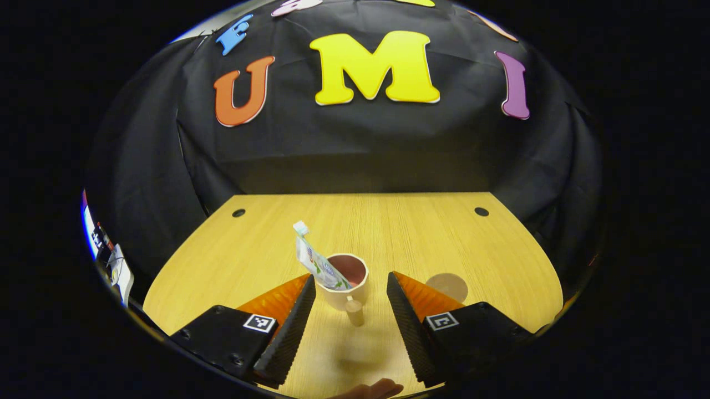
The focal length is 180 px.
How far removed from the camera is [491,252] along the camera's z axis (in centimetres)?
28.0

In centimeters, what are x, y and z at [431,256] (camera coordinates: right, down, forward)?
(15.3, 11.6, 30.6)

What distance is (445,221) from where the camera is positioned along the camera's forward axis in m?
0.39

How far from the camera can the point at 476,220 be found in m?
0.38

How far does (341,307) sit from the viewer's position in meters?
0.22

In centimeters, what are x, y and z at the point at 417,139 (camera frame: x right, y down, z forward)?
(17.6, -19.4, 42.4)

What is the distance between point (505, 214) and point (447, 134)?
319 mm

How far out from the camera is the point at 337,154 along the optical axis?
477 mm

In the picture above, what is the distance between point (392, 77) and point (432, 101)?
124 millimetres

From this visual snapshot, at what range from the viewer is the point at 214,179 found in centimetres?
57.2

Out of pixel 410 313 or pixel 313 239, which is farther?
pixel 313 239

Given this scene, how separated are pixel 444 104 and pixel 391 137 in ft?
0.60

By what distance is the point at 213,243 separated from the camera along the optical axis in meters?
0.36

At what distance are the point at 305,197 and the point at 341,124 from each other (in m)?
0.28

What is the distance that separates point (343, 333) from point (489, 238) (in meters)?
0.38

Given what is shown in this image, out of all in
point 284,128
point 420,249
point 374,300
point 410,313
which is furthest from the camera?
point 284,128

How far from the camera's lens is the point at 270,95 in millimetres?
391

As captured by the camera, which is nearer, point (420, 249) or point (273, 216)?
point (420, 249)

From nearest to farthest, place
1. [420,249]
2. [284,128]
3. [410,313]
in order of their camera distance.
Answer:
[410,313]
[420,249]
[284,128]

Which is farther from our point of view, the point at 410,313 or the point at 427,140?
the point at 427,140

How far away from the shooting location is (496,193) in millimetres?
502

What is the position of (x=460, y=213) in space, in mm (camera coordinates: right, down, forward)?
(294, 30, 418)

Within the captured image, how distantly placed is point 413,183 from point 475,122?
0.951 ft
